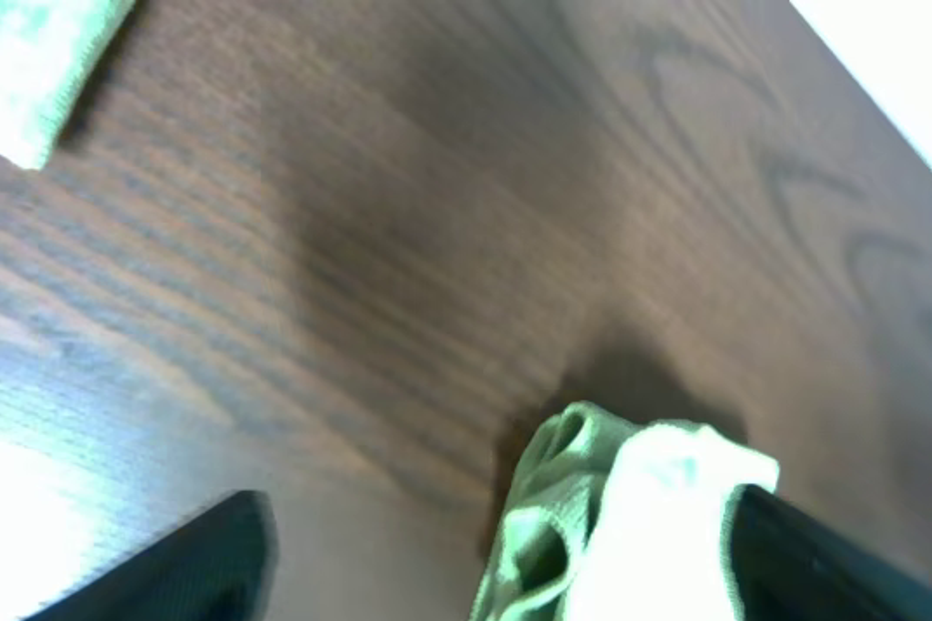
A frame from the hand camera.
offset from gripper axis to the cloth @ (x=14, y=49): 13 centimeters to the left, then 7 centimeters up
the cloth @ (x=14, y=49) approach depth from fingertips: 10 centimeters
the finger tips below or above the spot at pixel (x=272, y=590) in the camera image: above
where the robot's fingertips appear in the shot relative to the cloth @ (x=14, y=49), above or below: below
